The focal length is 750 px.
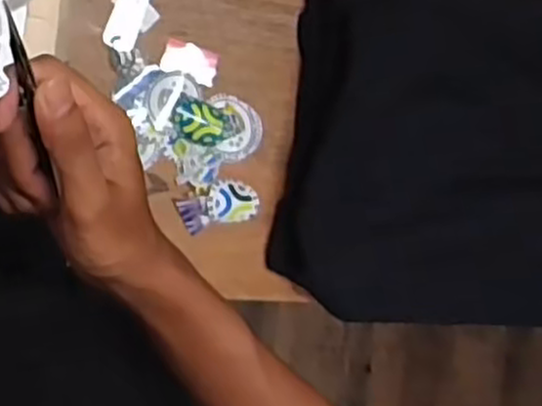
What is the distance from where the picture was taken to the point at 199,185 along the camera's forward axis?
0.755 m

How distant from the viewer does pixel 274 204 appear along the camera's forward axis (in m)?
0.794

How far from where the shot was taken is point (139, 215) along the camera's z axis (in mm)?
370

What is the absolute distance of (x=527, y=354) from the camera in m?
1.982

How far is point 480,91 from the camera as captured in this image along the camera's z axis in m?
0.850

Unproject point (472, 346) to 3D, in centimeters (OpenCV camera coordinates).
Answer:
(42.1, 31.0, 193.4)

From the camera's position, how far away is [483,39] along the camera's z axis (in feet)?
2.742

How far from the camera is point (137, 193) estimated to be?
0.368 metres

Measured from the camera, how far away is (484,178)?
874 mm

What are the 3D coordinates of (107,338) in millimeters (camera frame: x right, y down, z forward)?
(-100, 82, 459)

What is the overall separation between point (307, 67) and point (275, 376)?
1.339ft

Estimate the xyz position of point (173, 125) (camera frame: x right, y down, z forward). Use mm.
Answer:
(-95, -74, 725)

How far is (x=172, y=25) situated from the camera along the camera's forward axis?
72.5 centimetres

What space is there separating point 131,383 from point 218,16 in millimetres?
427

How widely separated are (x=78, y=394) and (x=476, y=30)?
0.585 meters

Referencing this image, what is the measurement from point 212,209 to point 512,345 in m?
1.377
